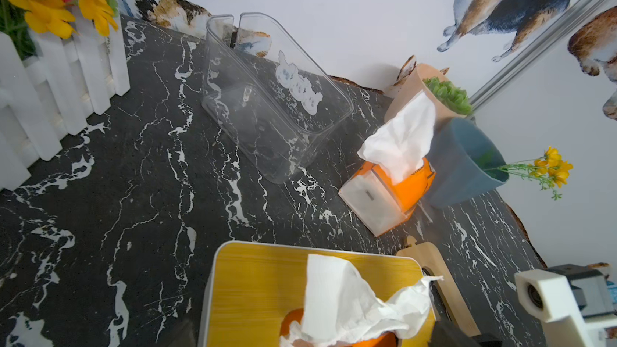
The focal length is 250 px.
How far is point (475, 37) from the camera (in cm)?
59.1
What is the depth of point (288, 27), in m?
0.475
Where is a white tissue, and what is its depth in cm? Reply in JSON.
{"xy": [396, 148], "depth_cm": 37.0}
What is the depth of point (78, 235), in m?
0.222
